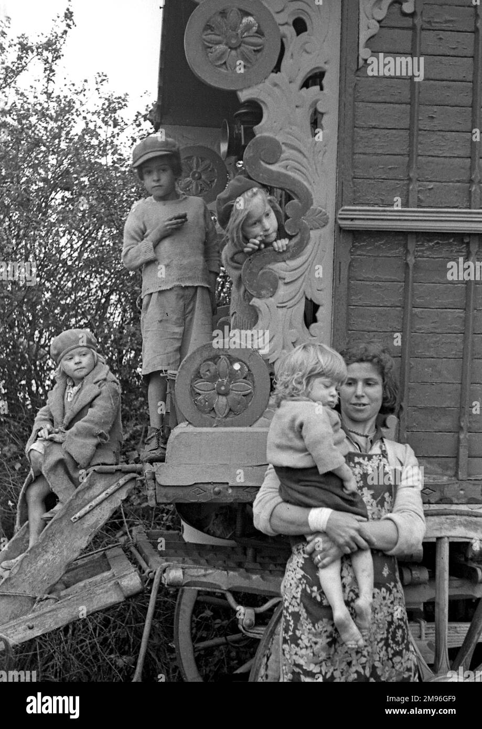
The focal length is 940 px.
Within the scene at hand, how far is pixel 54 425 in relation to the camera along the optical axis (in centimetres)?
598

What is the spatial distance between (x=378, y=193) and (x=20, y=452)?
5.96 meters

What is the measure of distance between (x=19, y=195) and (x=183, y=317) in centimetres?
452

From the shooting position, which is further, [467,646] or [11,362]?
[11,362]

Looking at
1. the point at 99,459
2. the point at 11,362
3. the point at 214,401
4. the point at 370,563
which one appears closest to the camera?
the point at 370,563

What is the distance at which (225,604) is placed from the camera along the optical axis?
22.2 ft

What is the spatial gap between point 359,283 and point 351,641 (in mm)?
2002

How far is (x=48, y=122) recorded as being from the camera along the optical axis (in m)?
10.9

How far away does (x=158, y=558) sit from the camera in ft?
18.6

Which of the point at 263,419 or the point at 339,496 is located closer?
the point at 339,496

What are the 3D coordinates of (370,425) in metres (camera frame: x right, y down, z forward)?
(0.64, 0.30, 4.59)

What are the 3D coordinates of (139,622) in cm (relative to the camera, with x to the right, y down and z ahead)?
(-94, 238, 864)

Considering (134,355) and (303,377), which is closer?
(303,377)

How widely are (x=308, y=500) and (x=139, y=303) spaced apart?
6.41 meters

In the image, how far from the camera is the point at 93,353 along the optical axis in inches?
236

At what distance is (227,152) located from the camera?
25.9 ft

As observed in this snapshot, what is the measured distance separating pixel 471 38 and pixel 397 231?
1.17 meters

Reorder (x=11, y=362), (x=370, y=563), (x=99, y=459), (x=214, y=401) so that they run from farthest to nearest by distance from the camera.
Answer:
(x=11, y=362) > (x=99, y=459) > (x=214, y=401) > (x=370, y=563)

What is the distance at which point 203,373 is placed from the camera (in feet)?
16.2

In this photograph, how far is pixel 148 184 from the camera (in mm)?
6691

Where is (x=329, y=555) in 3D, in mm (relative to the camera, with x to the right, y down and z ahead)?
(390, 846, 4145)

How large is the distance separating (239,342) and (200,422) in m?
0.48

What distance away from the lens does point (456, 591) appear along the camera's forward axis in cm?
531
